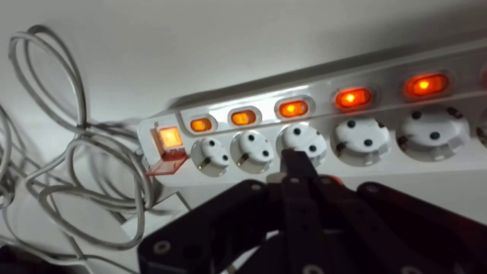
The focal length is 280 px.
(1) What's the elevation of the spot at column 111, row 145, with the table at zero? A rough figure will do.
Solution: It's 19 mm up.
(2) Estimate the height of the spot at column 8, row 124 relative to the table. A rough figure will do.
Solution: It's 0 mm up.
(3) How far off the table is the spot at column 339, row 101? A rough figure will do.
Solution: Its height is 34 mm.
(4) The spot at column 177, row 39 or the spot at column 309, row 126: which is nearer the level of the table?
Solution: It's the spot at column 177, row 39.
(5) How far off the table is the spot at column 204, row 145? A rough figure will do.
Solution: Its height is 30 mm.
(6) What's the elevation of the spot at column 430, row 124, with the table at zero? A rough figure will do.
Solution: It's 23 mm up.
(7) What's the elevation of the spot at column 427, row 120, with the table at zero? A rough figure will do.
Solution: Its height is 24 mm.
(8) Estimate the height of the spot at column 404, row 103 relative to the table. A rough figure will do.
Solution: Its height is 31 mm.
